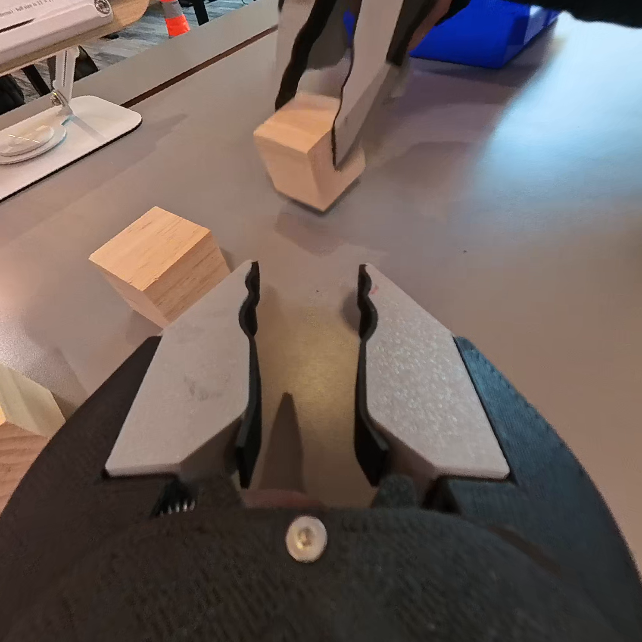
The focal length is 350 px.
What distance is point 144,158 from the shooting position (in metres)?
0.343

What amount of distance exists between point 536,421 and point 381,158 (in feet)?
0.919

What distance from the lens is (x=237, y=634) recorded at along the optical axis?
0.044 meters

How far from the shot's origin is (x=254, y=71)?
0.444m

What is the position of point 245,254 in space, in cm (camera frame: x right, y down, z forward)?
(-5.5, -5.0, 25.0)

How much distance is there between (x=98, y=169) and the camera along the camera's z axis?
34.1 cm

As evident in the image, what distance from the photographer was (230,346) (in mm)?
90

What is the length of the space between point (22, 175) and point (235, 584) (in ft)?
1.506

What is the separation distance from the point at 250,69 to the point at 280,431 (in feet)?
1.606

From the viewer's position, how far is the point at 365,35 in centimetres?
17.9

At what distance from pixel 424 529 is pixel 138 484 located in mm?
48

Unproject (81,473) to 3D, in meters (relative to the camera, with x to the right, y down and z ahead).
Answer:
(-0.043, 0.027, 0.062)

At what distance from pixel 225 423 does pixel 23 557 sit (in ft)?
0.112

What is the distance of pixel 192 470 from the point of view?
65 mm

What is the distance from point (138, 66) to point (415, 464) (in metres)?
0.677

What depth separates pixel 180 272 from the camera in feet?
0.613

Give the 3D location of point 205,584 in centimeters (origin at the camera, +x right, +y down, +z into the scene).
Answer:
(-1.5, 3.4, 4.8)

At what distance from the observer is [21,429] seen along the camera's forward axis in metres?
0.146
